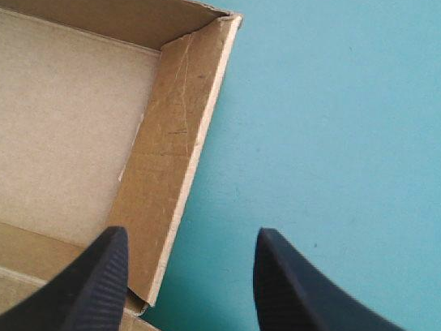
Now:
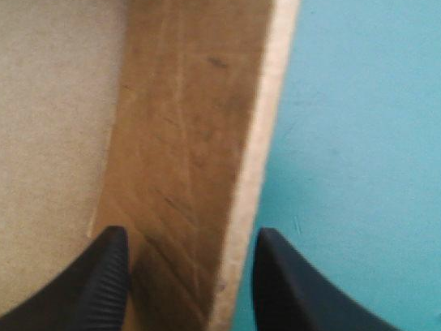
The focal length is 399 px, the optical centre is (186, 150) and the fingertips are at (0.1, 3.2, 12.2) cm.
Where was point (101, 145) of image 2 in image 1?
[133, 138]
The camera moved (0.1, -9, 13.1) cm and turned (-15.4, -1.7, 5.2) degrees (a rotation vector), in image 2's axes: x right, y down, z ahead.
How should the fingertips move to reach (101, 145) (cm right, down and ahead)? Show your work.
Match in image 1: (133, 138)
Lens distortion: small
Corrected for the turn = (133, 138) rotated by (15.4, 1.7, -5.2) degrees = (137, 32)
Parallax in y = 32 − 145 = -113 px
Pixels from centre = 32 − 150 = -118 px
Depth = (focal length × move down − pixels from centre × move ahead) / parallax = (399 × (-9) − (-118) × 13.1) / (-113) = (-3591 − (-1545.8)) / (-113) = -2045.2 / (-113) = 18.1 cm
Right of the camera = (x − centre x) × depth / focal length = (101 − 186) × 18.1 / 399 = -3.9 cm
Down from the camera = (y − centre y) × depth / focal length = (145 − 150) × 18.1 / 399 = -0.2 cm
From the fingertips = (right, down, depth) − fingertips = (-3.9, -0.2, 18.1) − (0.1, 3.2, 12.2) = (-4.0, -3.4, 5.9) cm
If I closed now, would that point be between the fingertips? no
